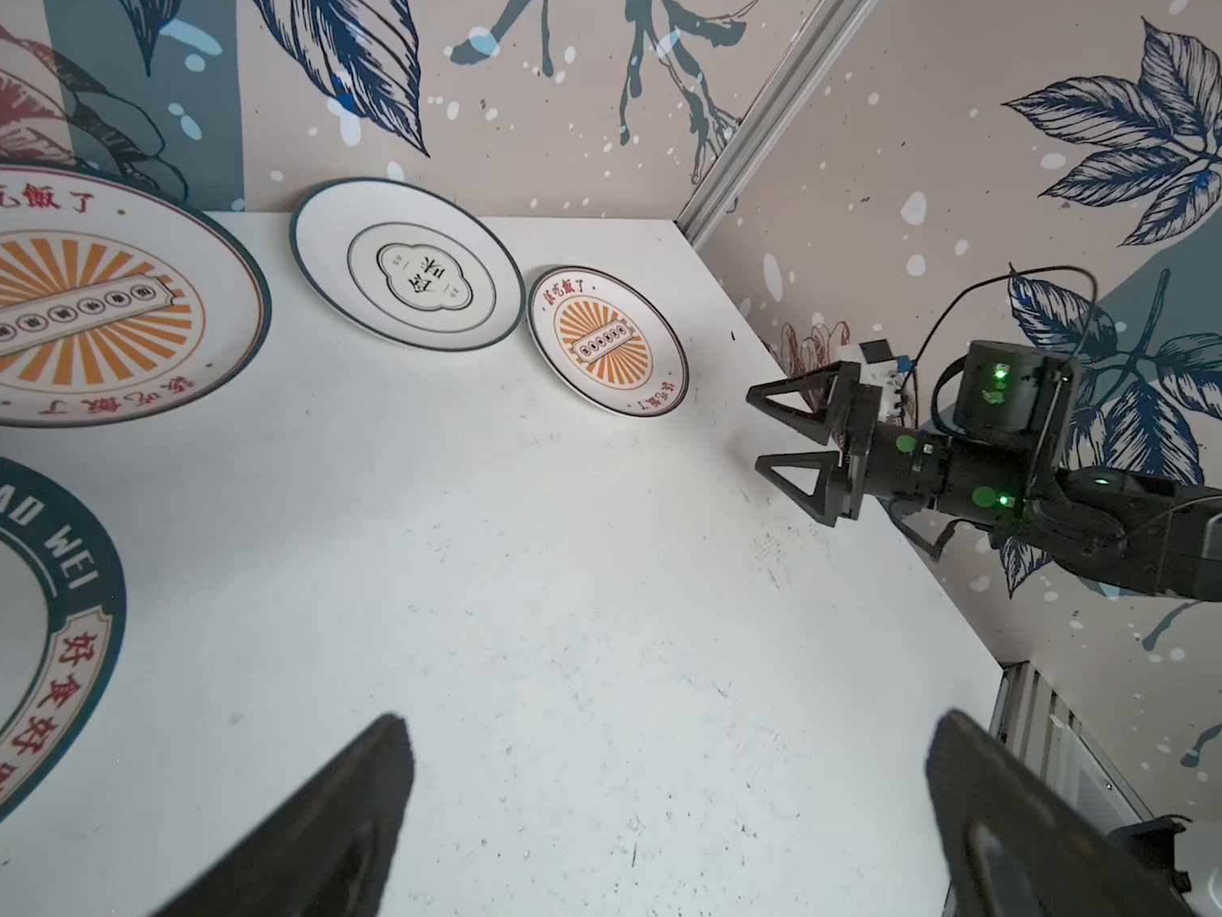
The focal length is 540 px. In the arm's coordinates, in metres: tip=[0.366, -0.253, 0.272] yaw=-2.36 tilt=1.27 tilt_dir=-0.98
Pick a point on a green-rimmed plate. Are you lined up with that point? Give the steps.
Green-rimmed plate: pixel (71, 558)
Going straight down, the gripper lands at: (373, 889)
Error right in the image ≈ -0.168 m
Error up in the image ≈ 0.103 m
Image right, in the arm's axes = (cos(yaw), sin(yaw)) = (cos(-2.36), sin(-2.36)) = (-0.710, -0.704)
Image up, in the arm's axes = (-sin(yaw), cos(yaw)) = (0.704, -0.710)
Move = error right × image right + error up × image up = -0.168 × (-0.710, -0.704) + 0.103 × (0.704, -0.710) = (0.192, 0.045) m
New position = tip + move = (0.366, -0.253) + (0.192, 0.045) = (0.558, -0.208) m
Distance to move = √(0.192² + 0.045²) = 0.197 m
Lined up (within 0.02 m)? 0.197 ≥ 0.02, so no
